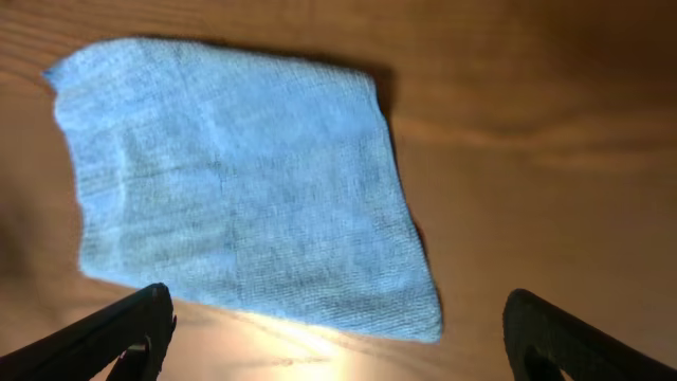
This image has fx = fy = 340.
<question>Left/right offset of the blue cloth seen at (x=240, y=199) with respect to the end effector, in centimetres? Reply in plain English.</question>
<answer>From here, 7.9 centimetres left.</answer>
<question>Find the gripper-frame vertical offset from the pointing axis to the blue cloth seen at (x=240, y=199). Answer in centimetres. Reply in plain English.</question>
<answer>The gripper should go 5.4 centimetres down.</answer>
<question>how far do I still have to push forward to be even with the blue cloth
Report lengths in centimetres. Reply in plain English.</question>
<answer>Something like 18.2 centimetres.</answer>
